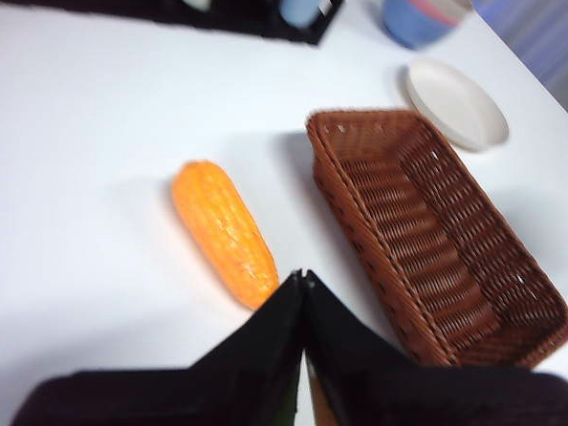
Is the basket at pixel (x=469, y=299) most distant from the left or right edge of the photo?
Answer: left
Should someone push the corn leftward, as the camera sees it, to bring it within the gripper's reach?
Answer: no
